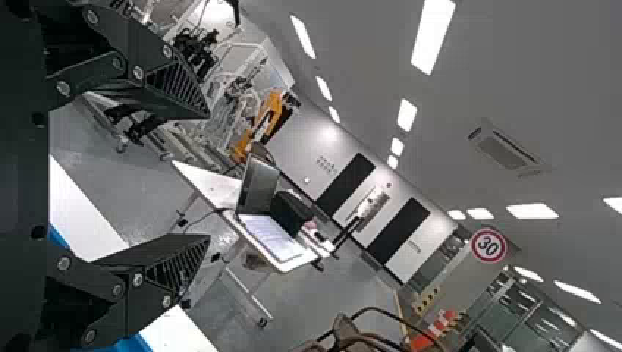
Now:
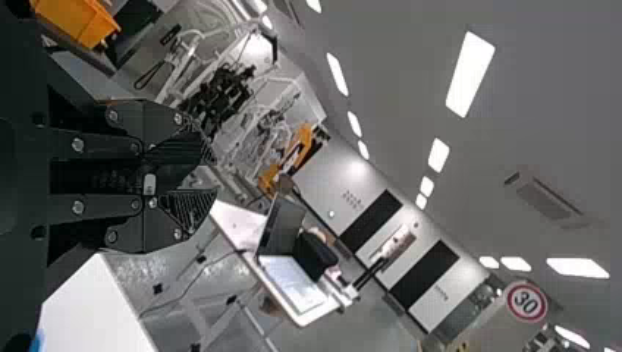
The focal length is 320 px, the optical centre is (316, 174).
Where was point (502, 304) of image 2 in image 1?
[468, 250]
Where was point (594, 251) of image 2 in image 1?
[547, 196]
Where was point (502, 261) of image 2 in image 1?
[468, 212]
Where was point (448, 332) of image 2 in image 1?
[421, 281]
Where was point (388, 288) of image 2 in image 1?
[364, 246]
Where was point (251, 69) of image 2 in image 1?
[213, 34]
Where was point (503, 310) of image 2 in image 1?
[469, 254]
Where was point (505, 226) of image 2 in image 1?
[470, 179]
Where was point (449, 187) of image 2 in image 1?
[418, 146]
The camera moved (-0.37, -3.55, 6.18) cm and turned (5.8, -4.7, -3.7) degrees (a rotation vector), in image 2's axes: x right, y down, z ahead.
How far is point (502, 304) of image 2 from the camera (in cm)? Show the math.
Match in image 1: (468, 250)
Lens distortion: small
Corrected for the turn = (468, 250) rotated by (-5.8, 4.7, 3.7) degrees = (500, 301)
Shift in y = 301 − 304 = -3 px, too small to triangulate
Estimated depth ≈ 680.2 cm
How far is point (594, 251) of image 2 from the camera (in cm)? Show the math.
Match in image 1: (547, 196)
Lens distortion: small
Corrected for the turn = (547, 196) rotated by (-5.8, 4.7, 3.7) degrees = (590, 249)
Shift in x = 590 − 594 = -4 px, too small to triangulate
Estimated depth ≈ 369.7 cm
